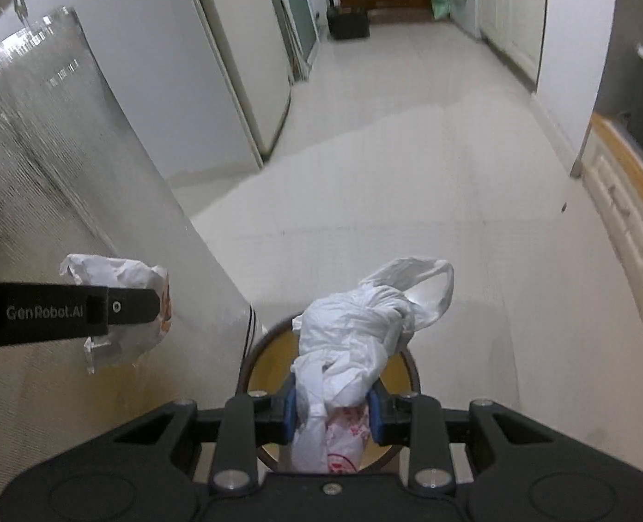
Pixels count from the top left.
The depth of pixel (55, 369) is 0.25 meters.
Of the round bin @ (410, 369) and the white plastic bag @ (356, 331), the one farther from the camera is the round bin.
The camera is separated from pixel (544, 124) by 1.02 meters.
Looking through the camera, pixel (312, 96) is about 1.43 meters away.
Pixel (283, 263) appears at a camera distance of 0.89 meters.
The photo places pixel (319, 197) at a depth of 1.01 meters.
Seen from the camera, pixel (457, 506) lies at a depth of 0.04 meters.
